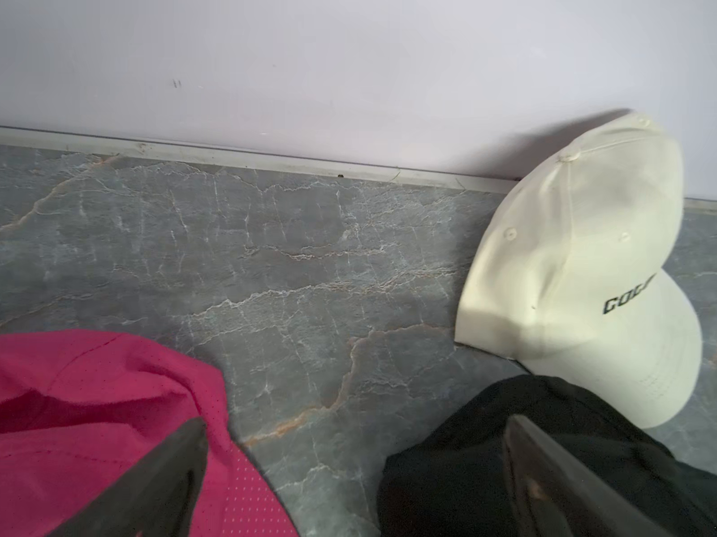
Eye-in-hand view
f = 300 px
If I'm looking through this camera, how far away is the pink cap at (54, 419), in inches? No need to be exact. 6 in
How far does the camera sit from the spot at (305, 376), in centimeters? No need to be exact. 21 cm
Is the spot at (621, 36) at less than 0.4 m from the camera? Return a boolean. true
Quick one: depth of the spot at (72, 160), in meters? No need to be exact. 0.22 m
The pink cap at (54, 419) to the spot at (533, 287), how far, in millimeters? 291 mm
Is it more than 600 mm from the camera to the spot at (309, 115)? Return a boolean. false
